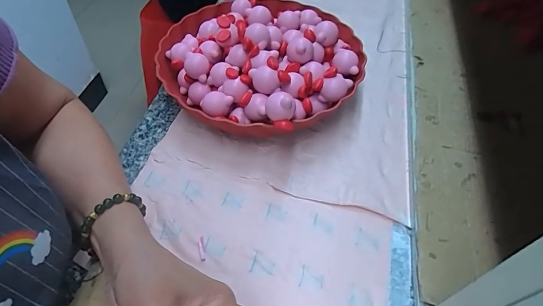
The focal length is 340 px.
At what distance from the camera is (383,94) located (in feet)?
1.484

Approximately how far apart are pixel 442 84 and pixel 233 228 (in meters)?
0.317

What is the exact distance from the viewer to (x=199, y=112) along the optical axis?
34.7 cm

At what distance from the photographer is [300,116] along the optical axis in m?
0.357

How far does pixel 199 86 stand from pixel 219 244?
18.4 cm

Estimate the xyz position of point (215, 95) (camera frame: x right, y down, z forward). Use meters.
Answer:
(-0.061, -0.061, 0.360)

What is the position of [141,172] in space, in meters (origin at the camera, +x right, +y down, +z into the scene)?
(-0.139, 0.021, 0.356)

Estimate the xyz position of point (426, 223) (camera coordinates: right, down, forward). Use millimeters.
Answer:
(135, 61, 324)

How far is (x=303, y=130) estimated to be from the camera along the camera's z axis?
0.402 metres

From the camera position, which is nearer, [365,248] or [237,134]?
[365,248]

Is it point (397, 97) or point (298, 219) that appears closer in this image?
point (298, 219)

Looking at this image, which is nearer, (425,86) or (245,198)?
(245,198)

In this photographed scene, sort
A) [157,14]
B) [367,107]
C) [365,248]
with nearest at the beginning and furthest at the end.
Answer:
[365,248] < [367,107] < [157,14]

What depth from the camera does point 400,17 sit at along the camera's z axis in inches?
22.37

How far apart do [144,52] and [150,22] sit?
0.133m

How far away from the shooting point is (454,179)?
36.0 centimetres

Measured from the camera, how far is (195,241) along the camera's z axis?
1.012 feet

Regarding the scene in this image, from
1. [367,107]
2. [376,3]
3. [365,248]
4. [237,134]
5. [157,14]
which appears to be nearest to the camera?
[365,248]

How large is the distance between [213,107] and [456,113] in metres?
0.280

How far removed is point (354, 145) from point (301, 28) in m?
0.163

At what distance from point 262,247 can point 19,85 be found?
260 mm

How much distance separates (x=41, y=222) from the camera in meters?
0.226

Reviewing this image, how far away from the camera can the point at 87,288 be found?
27.7cm
